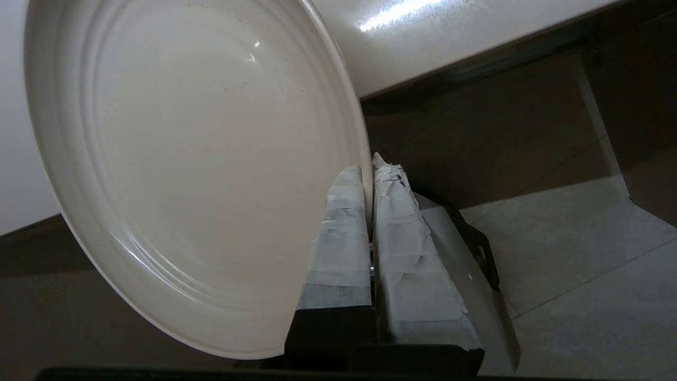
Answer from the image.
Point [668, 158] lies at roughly 651 millimetres from the camera.
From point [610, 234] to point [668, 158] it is 425 millimetres.
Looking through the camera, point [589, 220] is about 1003 millimetres away.
